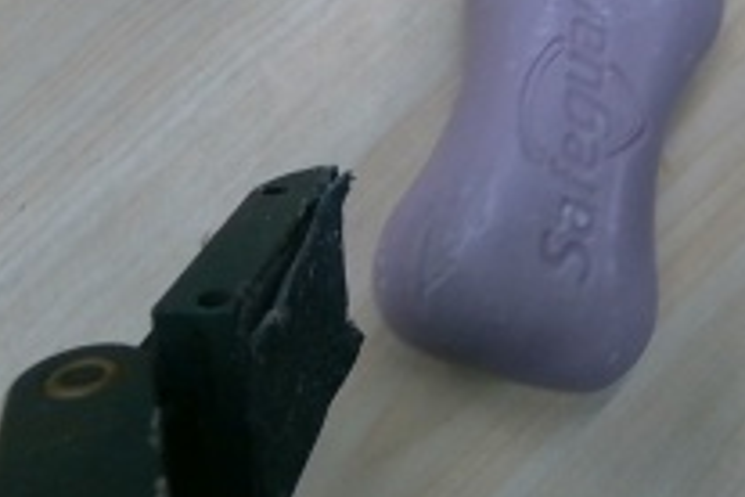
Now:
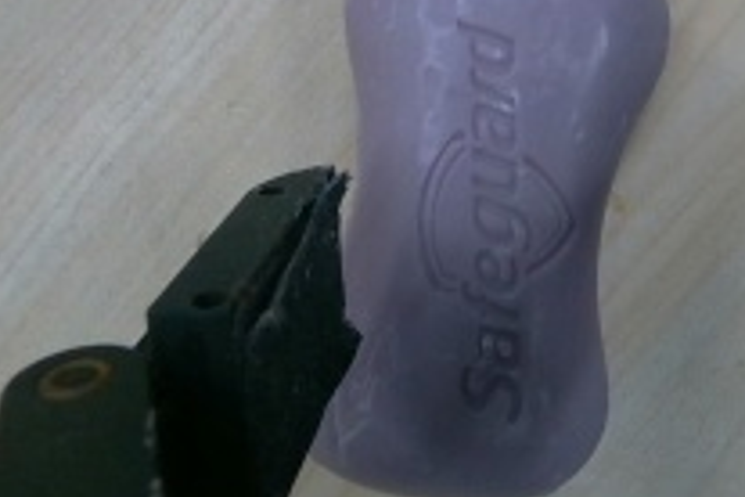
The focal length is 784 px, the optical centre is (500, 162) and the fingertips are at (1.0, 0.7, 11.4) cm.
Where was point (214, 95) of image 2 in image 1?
[336, 28]
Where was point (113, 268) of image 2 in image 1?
[222, 161]
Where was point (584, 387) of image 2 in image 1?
[644, 274]
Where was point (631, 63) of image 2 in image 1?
[698, 10]
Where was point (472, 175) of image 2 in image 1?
[567, 72]
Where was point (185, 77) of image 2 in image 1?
[314, 11]
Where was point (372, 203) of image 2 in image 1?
[478, 92]
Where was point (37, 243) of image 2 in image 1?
[162, 130]
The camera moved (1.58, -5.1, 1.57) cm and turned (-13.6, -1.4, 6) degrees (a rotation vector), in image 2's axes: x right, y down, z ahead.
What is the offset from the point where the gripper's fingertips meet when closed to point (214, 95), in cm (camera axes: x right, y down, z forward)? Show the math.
Match in image 1: (336, 28)
Lens distortion: small
Corrected for the turn = (336, 28) rotated by (13.6, 1.4, -6) degrees = (321, -155)
Shift in y = -155 − 95 = -250 px
Pixels from centre = -155 − 162 = -317 px
Depth = (focal length × move down − pixels from centre × move ahead) ÷ shift = (784 × (-5.1) − (-317) × 1.57) ÷ (-250) = (-3998.4 − (-497.69)) ÷ (-250) = -3500.71 ÷ (-250) = 14.0 cm
Right of the camera = (x − centre x) × depth ÷ focal length = (214 − 500) × 14.0 ÷ 784 = -5.1 cm
Down from the camera = (y − centre y) × depth ÷ focal length = (95 − 162) × 14.0 ÷ 784 = -1.2 cm
Offset = (right, down, depth) − fingertips = (-5.1, -1.2, 14.0) − (1.0, 0.7, 11.4) = (-6.1, -1.9, 2.6) cm
Is that point where the fingertips would close? no
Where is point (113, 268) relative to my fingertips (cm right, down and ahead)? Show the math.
Match in image 1: (222, 161)
Lens distortion: small
Corrected for the turn = (222, 161) rotated by (13.6, 1.4, -6) degrees = (228, 2)
Shift in y = 2 − 268 = -266 px
Pixels from centre = 2 − 162 = -160 px
Depth = (focal length × move down − pixels from centre × move ahead) ÷ shift = (784 × (-5.1) − (-160) × 1.57) ÷ (-266) = (-3998.4 − (-251.2)) ÷ (-266) = -3747.2 ÷ (-266) = 14.1 cm
Right of the camera = (x − centre x) × depth ÷ focal length = (113 − 500) × 14.1 ÷ 784 = -7.0 cm
Down from the camera = (y − centre y) × depth ÷ focal length = (268 − 162) × 14.1 ÷ 784 = 1.9 cm
Offset = (right, down, depth) − fingertips = (-7.0, 1.9, 14.1) − (1.0, 0.7, 11.4) = (-8.0, 1.2, 2.7) cm
Is that point where the fingertips would close? no
